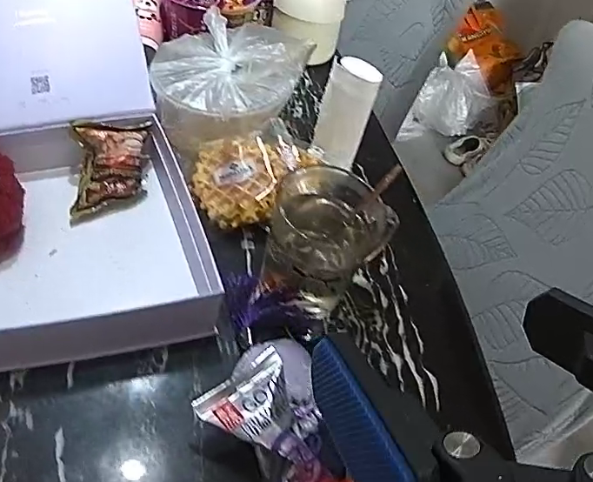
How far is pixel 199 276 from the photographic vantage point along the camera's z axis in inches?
17.33

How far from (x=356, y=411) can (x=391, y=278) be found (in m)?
0.424

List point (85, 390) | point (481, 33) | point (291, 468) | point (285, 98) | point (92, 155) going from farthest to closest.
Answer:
point (481, 33)
point (285, 98)
point (92, 155)
point (85, 390)
point (291, 468)

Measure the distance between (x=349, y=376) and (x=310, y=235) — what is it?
305mm

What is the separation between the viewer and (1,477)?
0.307 m

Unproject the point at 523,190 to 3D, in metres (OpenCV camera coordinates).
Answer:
(0.324, -0.061, 0.703)

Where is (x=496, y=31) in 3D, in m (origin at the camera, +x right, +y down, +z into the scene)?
(0.904, -0.832, 2.045)

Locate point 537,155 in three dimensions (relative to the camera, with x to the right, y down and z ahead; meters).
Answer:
(0.346, -0.107, 0.690)

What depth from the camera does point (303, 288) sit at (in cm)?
41.2

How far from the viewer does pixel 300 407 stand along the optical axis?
37.8cm

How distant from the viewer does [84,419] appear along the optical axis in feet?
1.161

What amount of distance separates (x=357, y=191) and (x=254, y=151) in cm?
12.6

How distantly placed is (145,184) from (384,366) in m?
0.288

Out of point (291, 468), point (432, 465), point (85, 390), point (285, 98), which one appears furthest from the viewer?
point (285, 98)

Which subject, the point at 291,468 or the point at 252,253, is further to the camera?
the point at 252,253

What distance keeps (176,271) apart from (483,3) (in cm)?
212.7

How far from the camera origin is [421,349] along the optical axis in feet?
1.538

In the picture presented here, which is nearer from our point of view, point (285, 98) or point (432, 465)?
point (432, 465)

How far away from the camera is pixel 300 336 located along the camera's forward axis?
45.0 cm

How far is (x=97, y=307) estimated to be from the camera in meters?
0.414

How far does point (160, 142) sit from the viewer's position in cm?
49.6

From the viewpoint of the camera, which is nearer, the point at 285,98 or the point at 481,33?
the point at 285,98
